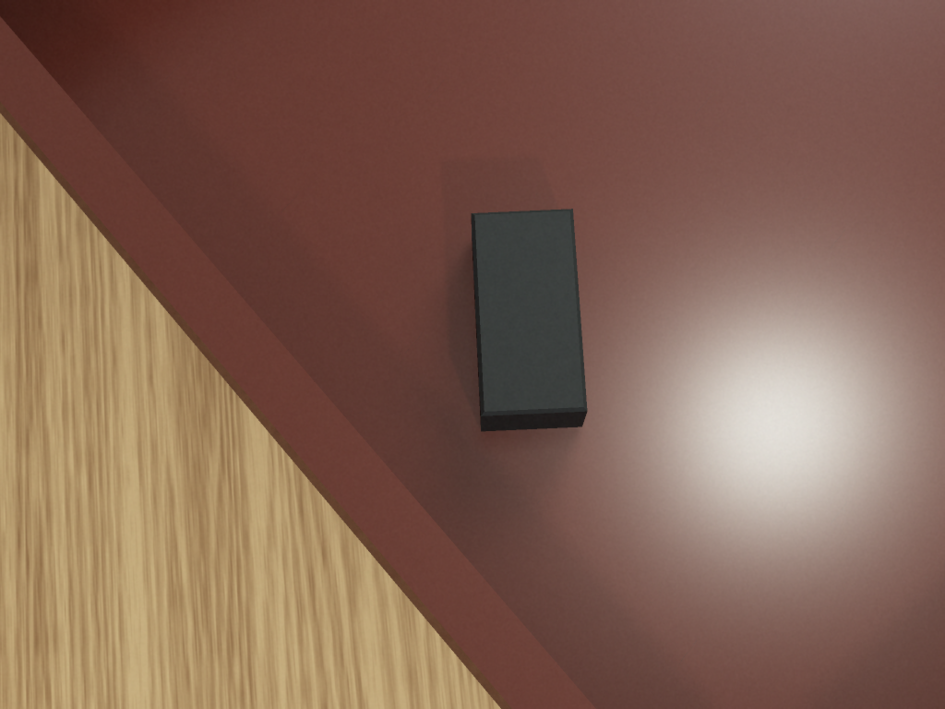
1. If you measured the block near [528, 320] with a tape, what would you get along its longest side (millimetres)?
58 mm
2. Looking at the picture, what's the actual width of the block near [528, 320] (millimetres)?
27 mm
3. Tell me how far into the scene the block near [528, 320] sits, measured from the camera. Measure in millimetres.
345 mm
